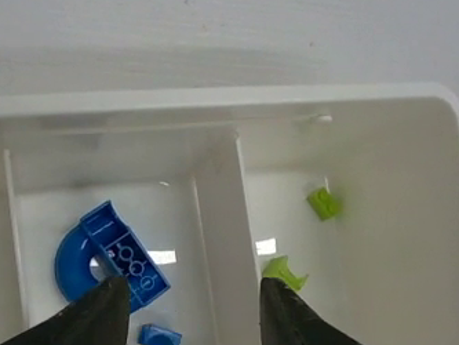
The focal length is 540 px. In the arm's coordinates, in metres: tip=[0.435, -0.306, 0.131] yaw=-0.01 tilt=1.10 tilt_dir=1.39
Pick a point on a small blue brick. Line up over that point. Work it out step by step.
Small blue brick: at (156, 338)
Where the gripper would land: (143, 304)
Offset right in the image ≈ 0.009 m
Offset up in the image ≈ -0.015 m
Image right, in the arm's axes = (cos(yaw), sin(yaw)) = (cos(-0.01), sin(-0.01)) = (1.000, -0.010)
Image up, in the arm's axes = (-sin(yaw), cos(yaw)) = (0.010, 1.000)
Move = offset right * image right + offset up * image up = 0.009 * (1.000, -0.010) + (-0.015) * (0.010, 1.000) = (0.009, -0.015) m
New position = tip + move = (0.435, -0.306) + (0.009, -0.015) = (0.444, -0.321) m
Distance to move = sqrt(0.009^2 + (-0.015)^2) = 0.017 m
Lined up to begin with (within 0.02 m)? 0.017 < 0.02, so yes
